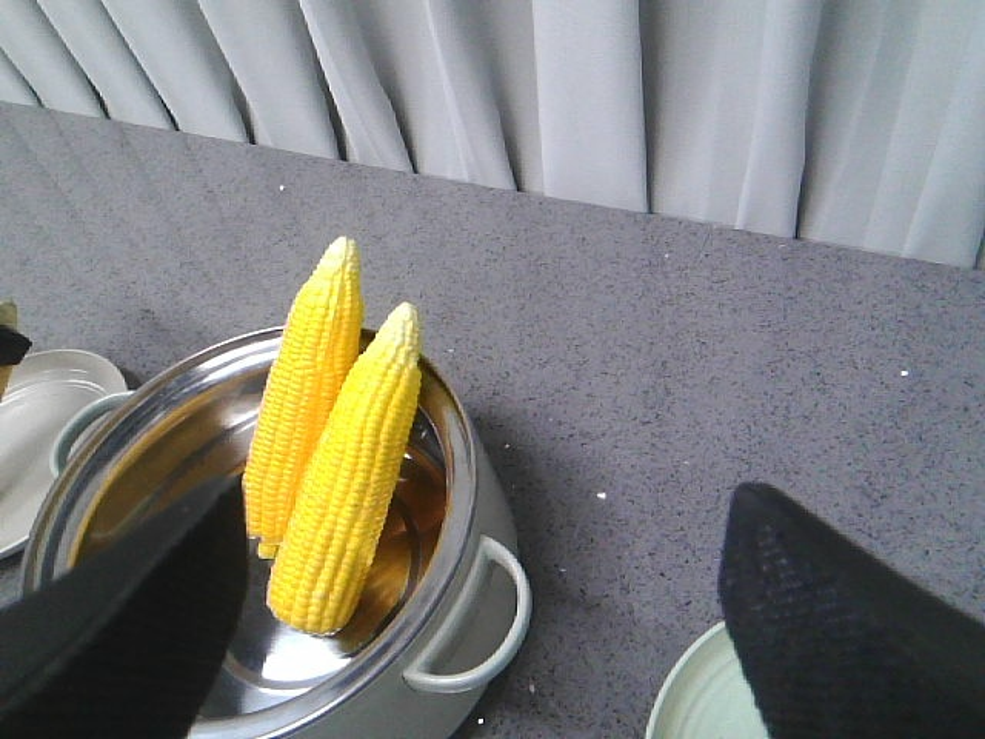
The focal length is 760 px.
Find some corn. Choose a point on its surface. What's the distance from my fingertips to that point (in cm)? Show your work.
Where the fingertips would meet: pixel (494, 539), depth ≈ 12.0 cm
Corn: pixel (327, 553), depth ≈ 40.2 cm
Forward = object depth - fingertip depth = 40.2 - 12.0 = 28.2 cm
Right of the fingertips ≈ -8.7 cm
Down from the fingertips ≈ 7.7 cm
Distance = √(forward² + right² + down²) = √(28.2² + (-8.7)² + 7.7²) = 30.5 cm
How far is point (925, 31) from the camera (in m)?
0.488
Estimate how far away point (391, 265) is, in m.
0.709
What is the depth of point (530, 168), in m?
0.722
